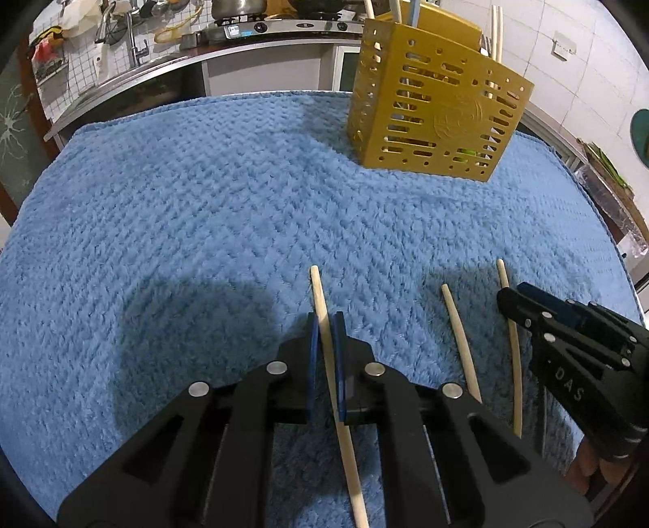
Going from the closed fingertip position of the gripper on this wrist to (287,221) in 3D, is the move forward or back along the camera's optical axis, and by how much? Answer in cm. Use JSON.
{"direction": "forward", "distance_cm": 3.3}

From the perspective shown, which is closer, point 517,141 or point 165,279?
point 165,279

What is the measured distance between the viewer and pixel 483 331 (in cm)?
13.1

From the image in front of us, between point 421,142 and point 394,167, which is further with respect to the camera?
point 394,167

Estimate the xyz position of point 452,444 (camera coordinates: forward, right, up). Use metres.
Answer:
(0.045, 0.033, -0.047)

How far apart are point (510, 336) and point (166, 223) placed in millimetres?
253

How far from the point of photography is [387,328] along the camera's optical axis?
0.13 metres

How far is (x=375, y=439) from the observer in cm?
9.6

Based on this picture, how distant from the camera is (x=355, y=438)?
0.10 m

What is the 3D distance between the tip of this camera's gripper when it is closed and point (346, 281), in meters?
0.03

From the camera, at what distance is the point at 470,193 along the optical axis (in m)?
0.21

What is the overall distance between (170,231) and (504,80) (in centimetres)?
28.8

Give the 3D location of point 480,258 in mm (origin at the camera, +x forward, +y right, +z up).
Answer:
(163, 118, 1)

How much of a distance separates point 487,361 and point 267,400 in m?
0.13

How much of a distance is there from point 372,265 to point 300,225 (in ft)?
0.17

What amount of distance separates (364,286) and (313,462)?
0.10 meters

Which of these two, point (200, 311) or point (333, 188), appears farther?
point (333, 188)

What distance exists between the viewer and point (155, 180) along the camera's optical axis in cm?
17.8

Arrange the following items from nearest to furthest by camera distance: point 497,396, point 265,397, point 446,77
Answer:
point 265,397
point 497,396
point 446,77

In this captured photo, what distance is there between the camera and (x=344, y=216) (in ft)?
0.56

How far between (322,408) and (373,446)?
0.03 meters

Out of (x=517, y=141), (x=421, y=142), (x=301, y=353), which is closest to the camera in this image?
(x=301, y=353)

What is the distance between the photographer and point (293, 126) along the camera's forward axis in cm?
23.7

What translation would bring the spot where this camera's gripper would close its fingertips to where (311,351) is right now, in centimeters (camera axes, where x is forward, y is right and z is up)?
(-4.2, -0.4, 0.1)

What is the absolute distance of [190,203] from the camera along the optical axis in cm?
16.6

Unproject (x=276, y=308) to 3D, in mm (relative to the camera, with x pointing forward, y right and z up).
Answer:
(130, -26, -26)

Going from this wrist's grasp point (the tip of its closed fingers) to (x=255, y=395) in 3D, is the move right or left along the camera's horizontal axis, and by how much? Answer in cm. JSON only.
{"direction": "left", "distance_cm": 1.9}
